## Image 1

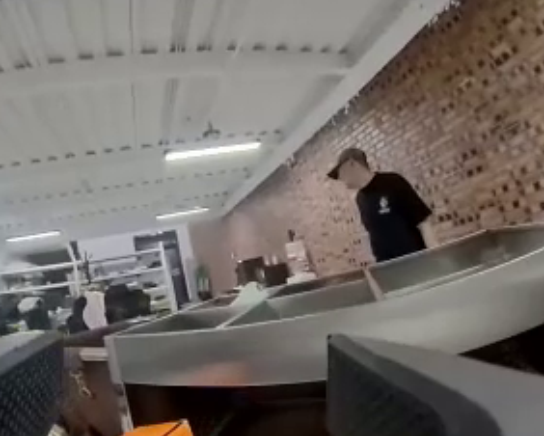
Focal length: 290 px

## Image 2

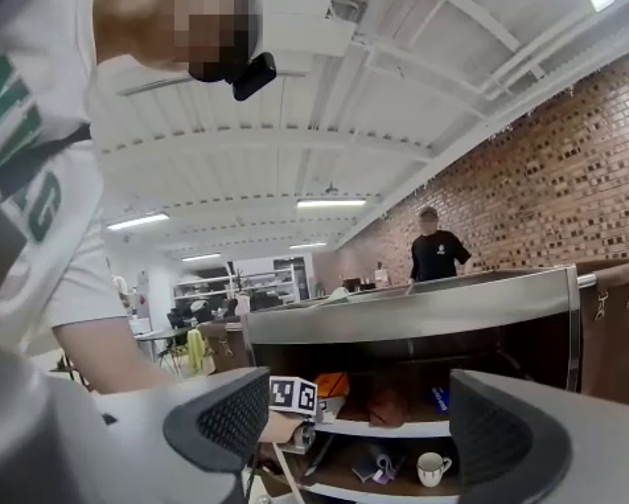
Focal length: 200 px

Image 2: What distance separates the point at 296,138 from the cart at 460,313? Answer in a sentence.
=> A straight line from the point at 296,138 to the cart at 460,313 would be 7.8 ft long.
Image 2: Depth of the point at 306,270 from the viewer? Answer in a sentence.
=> The point at 306,270 is at a depth of 15.8 ft.
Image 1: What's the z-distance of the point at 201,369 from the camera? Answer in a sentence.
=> The camera sees the point at 201,369 at a depth of 1.2 ft.
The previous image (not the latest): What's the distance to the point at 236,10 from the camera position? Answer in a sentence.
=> The point at 236,10 sits 6.1 ft from the camera.
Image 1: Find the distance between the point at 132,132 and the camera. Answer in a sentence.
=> The point at 132,132 appears at a camera distance of 10.0 ft.
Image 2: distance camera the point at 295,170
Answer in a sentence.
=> The point at 295,170 has a depth from the camera of 10.0 ft.
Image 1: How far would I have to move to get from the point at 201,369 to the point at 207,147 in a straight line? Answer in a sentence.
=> The point at 201,369 and the point at 207,147 are 9.9 ft apart.
